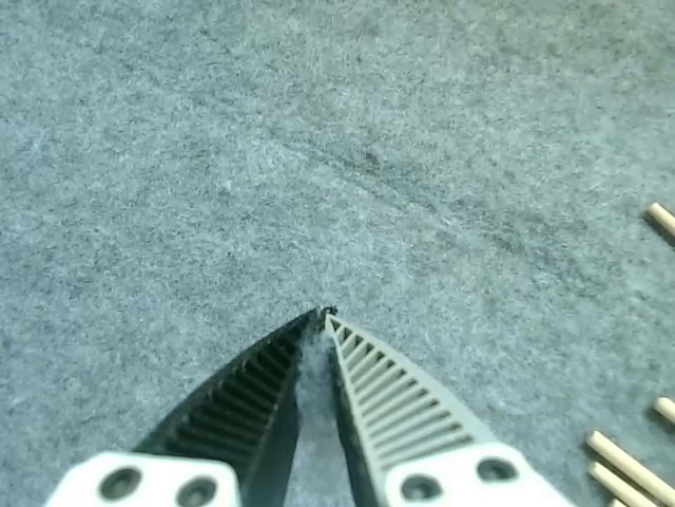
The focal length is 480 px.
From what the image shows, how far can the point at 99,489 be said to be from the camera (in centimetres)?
7.0

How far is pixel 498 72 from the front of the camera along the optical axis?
204 mm

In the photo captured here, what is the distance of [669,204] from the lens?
0.182m

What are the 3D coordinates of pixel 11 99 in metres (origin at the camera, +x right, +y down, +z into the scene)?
(-0.147, -0.069, 0.215)

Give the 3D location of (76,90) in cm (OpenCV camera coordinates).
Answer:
(-11.7, -7.3, 21.4)

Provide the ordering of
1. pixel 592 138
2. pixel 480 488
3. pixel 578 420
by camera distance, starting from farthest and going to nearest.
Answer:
pixel 592 138, pixel 578 420, pixel 480 488

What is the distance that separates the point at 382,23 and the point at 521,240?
0.377 feet

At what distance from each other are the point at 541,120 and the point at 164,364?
6.95 inches

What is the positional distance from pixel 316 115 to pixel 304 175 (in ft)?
0.093

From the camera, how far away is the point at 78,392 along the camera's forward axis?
0.175 m

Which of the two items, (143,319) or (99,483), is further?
(143,319)

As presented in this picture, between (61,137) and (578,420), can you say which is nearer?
(578,420)

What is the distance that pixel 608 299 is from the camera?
17.4 cm

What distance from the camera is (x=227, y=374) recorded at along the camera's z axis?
0.105 metres

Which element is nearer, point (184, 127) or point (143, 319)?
point (143, 319)

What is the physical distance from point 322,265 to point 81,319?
0.094 metres

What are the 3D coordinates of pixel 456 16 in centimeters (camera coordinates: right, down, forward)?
(5.3, -10.6, 21.4)

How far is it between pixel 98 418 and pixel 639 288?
20.1 centimetres

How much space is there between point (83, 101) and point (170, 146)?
0.048 meters

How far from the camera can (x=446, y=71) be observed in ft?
0.673

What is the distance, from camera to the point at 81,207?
0.645ft

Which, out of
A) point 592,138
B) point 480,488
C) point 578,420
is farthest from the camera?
point 592,138

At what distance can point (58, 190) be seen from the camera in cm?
20.0
